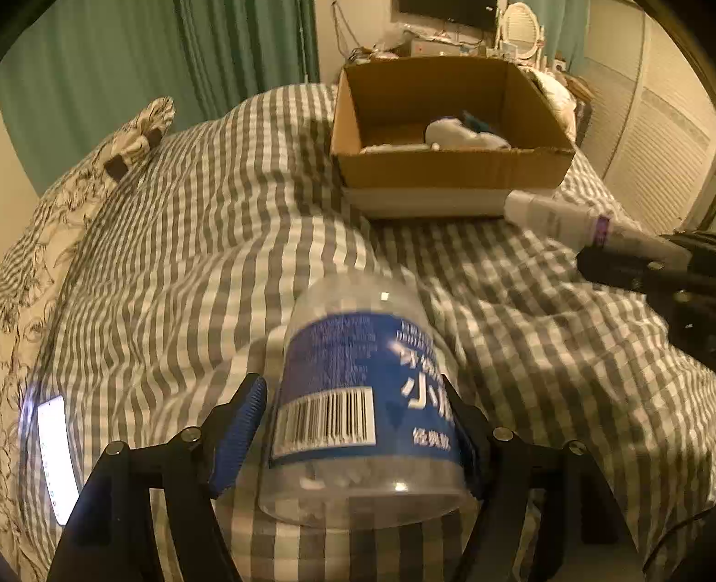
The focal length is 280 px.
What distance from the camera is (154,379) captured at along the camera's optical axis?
0.152m

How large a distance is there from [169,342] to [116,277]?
230 millimetres

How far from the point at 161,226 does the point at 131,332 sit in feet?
0.502

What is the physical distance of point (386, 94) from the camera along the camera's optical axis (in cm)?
30.1

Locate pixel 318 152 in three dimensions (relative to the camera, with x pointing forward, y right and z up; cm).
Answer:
(30.3, -4.5, 16.3)

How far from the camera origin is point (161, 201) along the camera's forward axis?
0.317 m

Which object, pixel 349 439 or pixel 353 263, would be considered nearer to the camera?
pixel 349 439

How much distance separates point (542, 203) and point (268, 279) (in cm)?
16.8

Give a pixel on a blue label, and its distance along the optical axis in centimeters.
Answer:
(361,396), 6.7 centimeters

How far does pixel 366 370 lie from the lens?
73mm

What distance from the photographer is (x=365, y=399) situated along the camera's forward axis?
0.067 metres

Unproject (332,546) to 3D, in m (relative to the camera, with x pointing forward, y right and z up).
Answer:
(0.068, -0.008, -0.089)

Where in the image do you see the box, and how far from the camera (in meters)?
(448,173), 0.208 meters

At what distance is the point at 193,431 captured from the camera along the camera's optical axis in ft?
0.219

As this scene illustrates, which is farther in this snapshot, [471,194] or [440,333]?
[471,194]

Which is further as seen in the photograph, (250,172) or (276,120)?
(276,120)

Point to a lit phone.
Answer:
[58, 455]

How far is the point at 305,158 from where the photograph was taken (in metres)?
0.293

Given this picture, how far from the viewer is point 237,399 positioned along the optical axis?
0.279 ft

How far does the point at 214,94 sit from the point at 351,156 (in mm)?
2150
